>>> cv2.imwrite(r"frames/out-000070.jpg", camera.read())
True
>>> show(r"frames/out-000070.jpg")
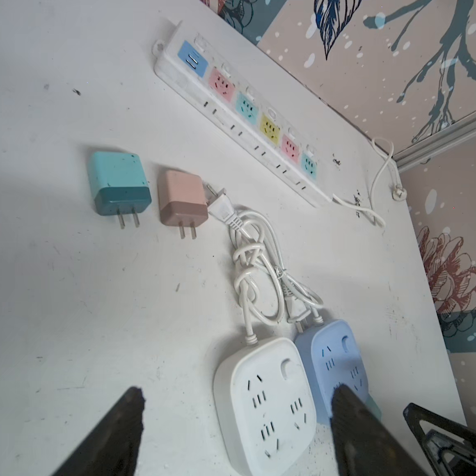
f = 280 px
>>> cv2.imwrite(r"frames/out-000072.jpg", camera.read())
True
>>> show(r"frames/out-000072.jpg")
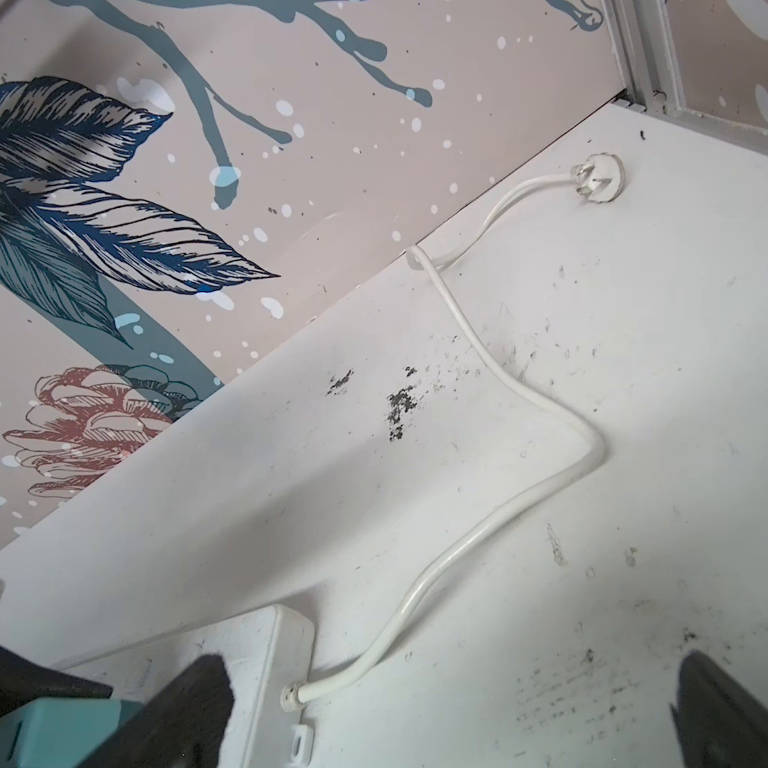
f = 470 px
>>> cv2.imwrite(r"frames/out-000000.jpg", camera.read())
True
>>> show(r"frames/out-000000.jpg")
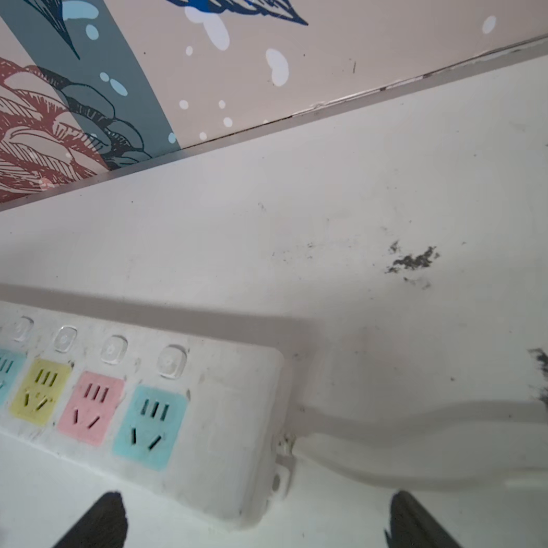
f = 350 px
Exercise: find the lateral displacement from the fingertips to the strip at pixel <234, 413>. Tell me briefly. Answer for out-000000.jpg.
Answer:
0.4 inches left, roughly.
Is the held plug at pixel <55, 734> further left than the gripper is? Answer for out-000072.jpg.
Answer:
yes
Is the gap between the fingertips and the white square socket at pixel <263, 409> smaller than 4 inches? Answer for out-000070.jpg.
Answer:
no
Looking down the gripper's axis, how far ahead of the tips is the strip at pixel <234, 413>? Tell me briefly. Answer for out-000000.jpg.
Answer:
Around 2.7 inches forward.
